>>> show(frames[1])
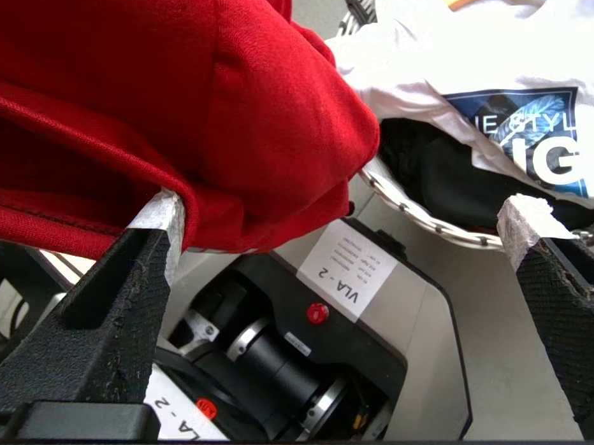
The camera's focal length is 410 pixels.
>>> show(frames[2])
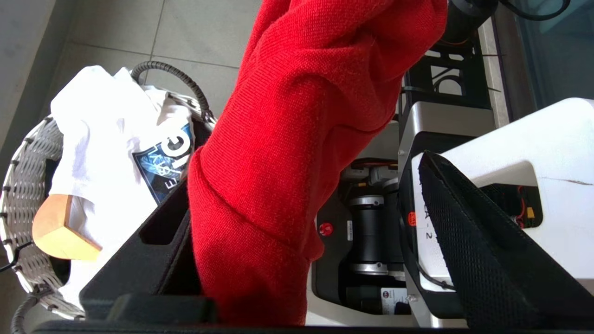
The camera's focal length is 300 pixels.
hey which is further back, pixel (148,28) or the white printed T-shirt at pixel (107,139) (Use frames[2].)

Pixel (148,28)

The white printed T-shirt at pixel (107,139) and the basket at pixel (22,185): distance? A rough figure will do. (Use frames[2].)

Approximately 145 mm

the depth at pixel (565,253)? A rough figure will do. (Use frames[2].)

Approximately 233 mm

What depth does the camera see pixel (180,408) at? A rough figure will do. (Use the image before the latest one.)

Approximately 361 mm

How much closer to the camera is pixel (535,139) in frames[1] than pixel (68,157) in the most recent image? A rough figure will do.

84 mm

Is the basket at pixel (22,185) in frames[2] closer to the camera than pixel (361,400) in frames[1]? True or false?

True

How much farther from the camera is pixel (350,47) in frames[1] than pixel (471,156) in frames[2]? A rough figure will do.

116 mm

